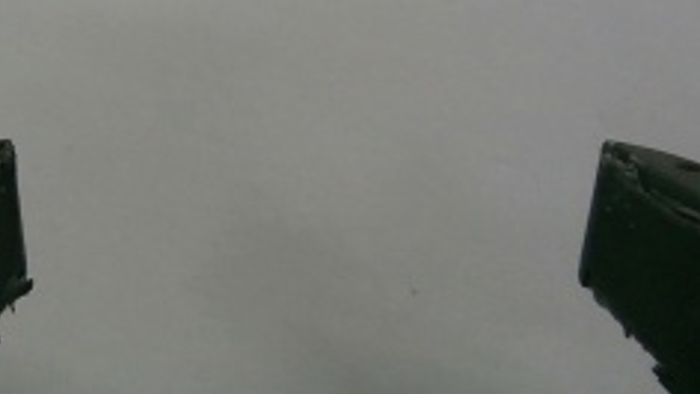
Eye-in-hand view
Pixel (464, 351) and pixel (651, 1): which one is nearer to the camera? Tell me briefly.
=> I'd say pixel (464, 351).
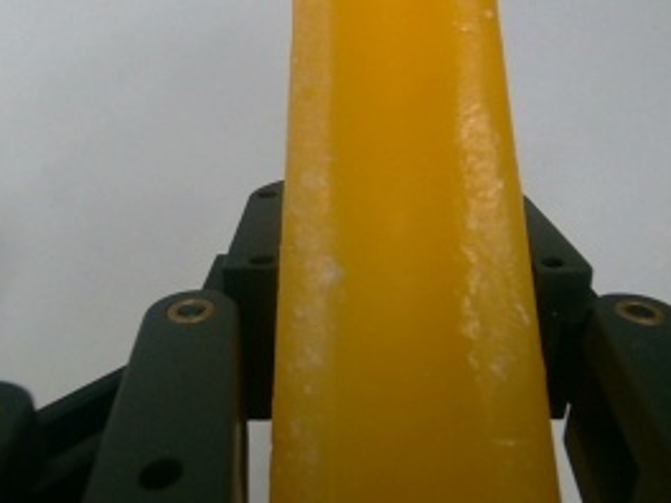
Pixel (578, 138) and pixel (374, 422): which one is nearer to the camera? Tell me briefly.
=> I'd say pixel (374, 422).
